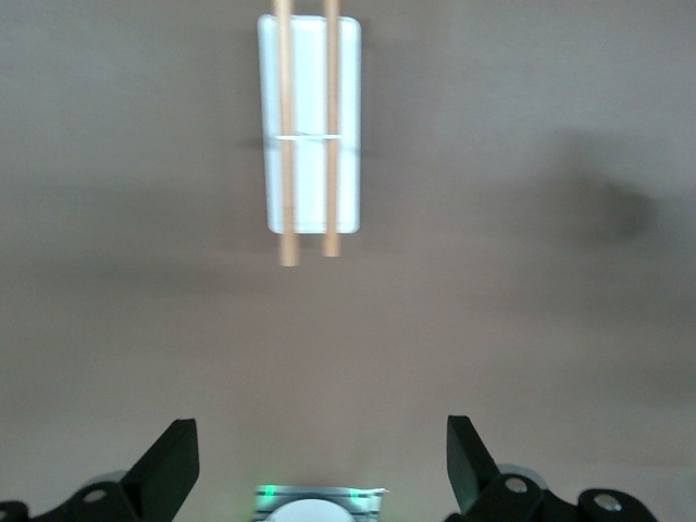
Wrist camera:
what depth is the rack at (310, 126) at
48.5 centimetres
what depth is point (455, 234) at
54.1 centimetres
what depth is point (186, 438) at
14.0 centimetres
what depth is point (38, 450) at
60.0 centimetres
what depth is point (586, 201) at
53.7 centimetres
